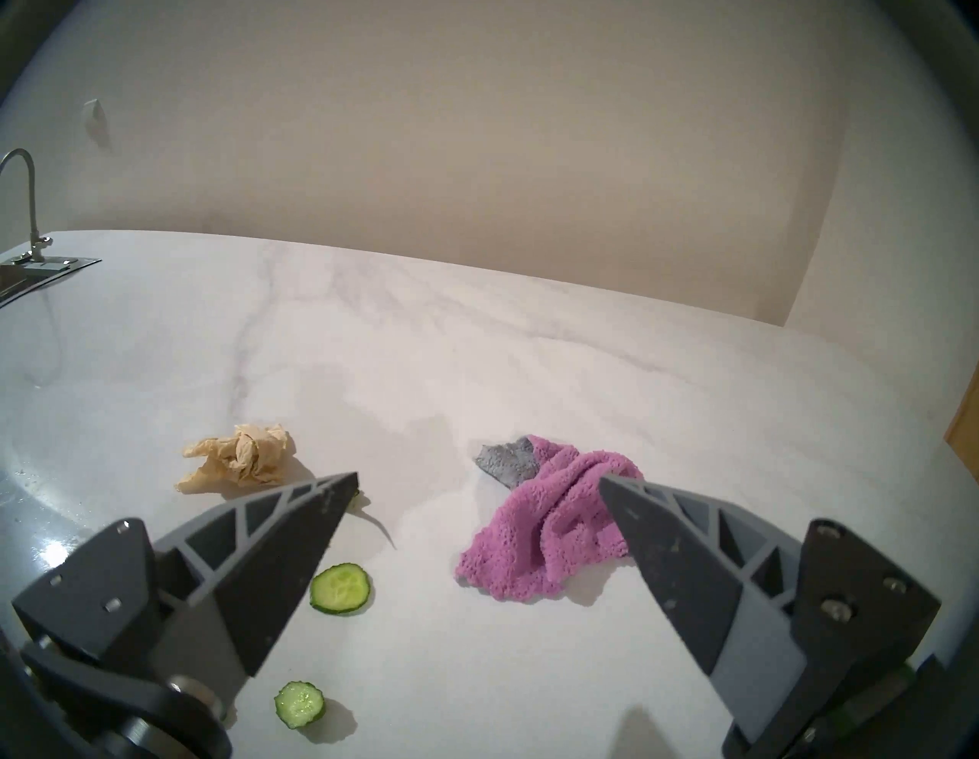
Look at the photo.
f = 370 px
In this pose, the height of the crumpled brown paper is 1.3 in.
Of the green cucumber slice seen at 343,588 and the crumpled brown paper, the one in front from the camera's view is the green cucumber slice.
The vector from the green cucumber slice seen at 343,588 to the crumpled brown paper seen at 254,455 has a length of 4.0 in.
